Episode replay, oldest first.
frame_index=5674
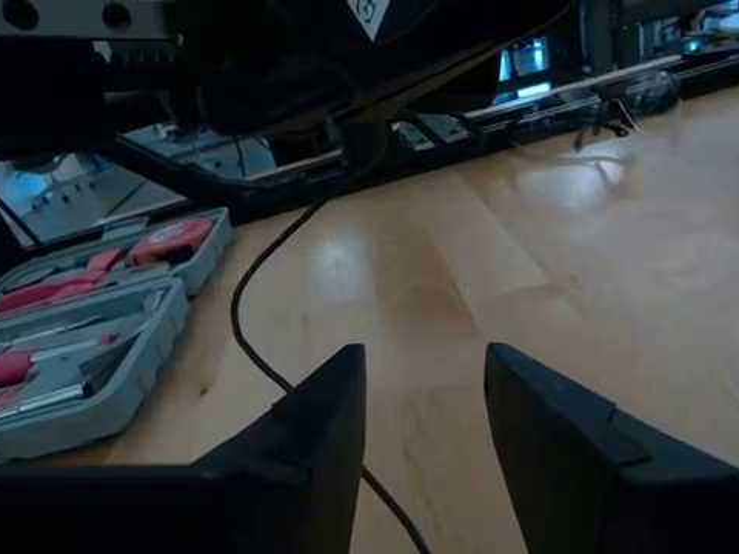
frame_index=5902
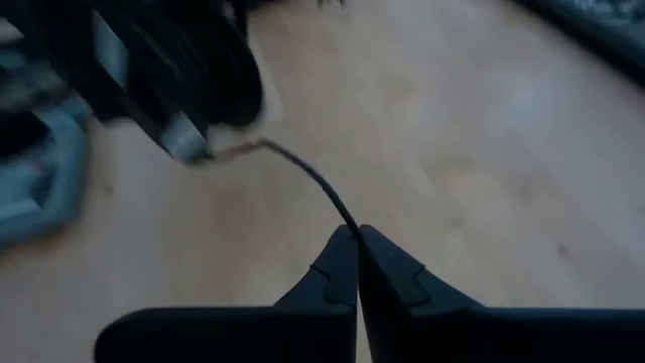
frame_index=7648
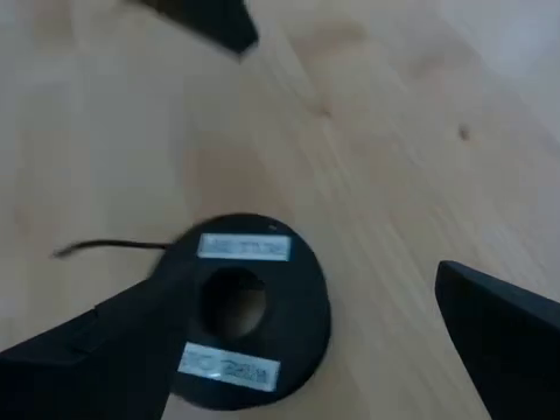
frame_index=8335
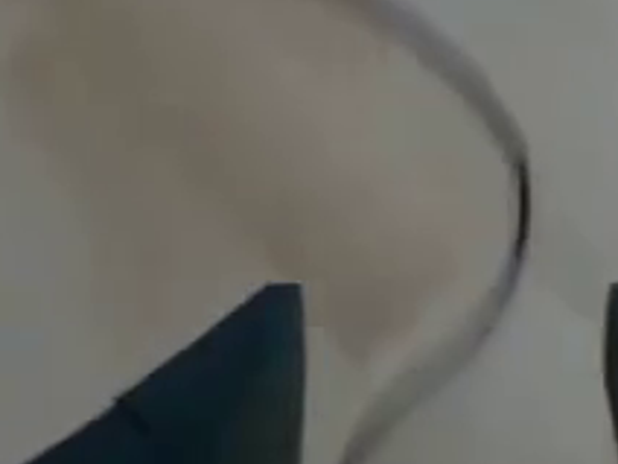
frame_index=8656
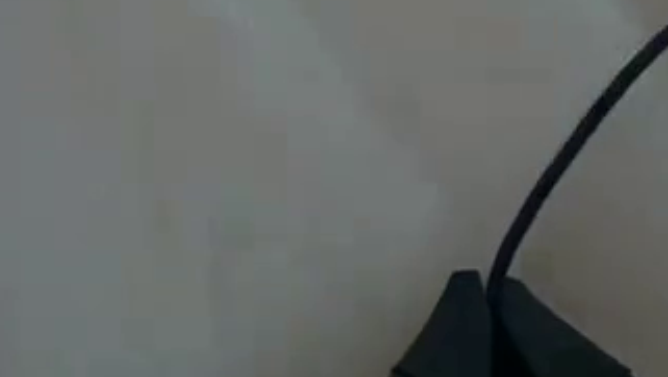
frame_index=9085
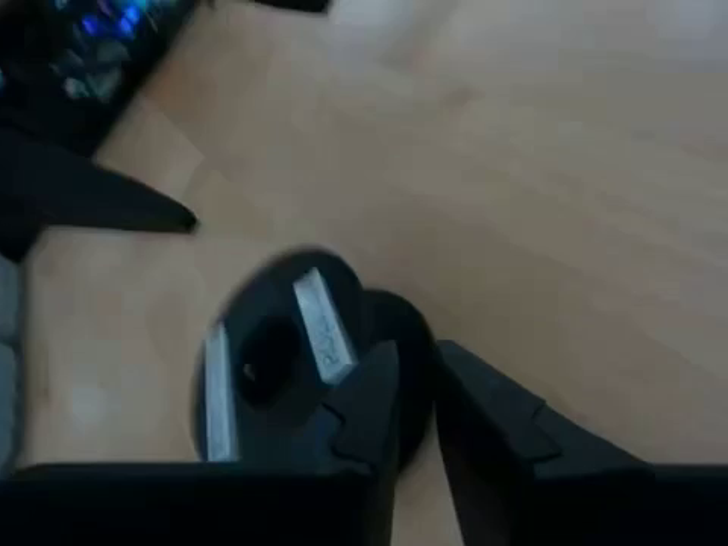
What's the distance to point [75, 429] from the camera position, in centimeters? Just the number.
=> 27
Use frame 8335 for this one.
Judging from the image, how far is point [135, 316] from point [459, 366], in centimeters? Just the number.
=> 7
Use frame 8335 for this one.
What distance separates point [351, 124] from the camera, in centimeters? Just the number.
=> 22
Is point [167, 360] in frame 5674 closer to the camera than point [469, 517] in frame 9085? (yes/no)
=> No
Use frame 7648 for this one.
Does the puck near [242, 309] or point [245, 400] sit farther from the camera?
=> puck near [242, 309]
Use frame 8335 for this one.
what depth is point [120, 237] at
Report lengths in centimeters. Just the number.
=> 21
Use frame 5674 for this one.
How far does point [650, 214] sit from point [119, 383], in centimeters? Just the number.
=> 29
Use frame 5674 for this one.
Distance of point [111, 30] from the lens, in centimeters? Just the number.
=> 12
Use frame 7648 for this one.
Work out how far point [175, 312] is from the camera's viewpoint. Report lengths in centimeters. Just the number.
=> 9
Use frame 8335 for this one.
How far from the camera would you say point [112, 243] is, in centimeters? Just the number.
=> 21
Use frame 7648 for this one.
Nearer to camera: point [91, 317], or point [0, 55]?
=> point [91, 317]
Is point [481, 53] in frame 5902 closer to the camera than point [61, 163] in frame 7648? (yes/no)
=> No
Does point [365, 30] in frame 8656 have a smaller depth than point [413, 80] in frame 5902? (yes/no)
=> Yes
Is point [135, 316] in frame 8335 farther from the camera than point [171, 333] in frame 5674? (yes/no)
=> No
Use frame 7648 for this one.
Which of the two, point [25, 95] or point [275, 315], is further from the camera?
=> point [25, 95]
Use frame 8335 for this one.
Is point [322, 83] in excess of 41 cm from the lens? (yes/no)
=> No
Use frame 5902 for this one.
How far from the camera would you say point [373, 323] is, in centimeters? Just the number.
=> 8
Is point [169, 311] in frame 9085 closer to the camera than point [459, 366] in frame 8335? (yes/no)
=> No
